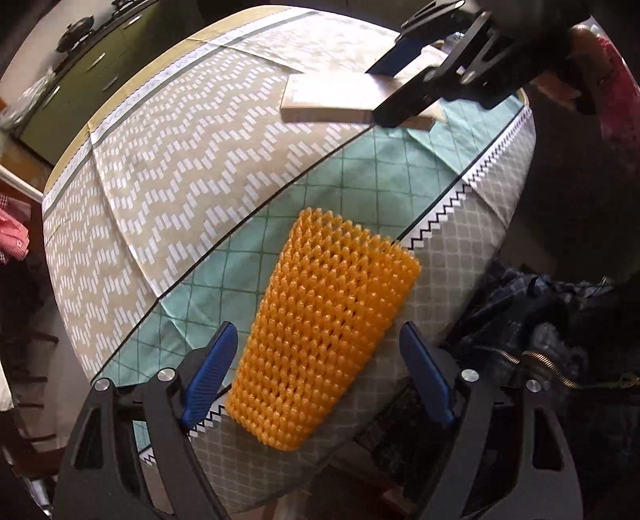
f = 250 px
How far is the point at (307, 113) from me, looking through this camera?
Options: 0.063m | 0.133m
0.133m
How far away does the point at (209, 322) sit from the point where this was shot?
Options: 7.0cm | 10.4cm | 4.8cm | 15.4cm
15.4cm
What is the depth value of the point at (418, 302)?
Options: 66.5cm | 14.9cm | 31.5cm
14.9cm
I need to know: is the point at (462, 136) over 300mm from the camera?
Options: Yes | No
No
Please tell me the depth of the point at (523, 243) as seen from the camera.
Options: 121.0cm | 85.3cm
85.3cm
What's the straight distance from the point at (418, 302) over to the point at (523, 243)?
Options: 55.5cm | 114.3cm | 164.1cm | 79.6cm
114.3cm
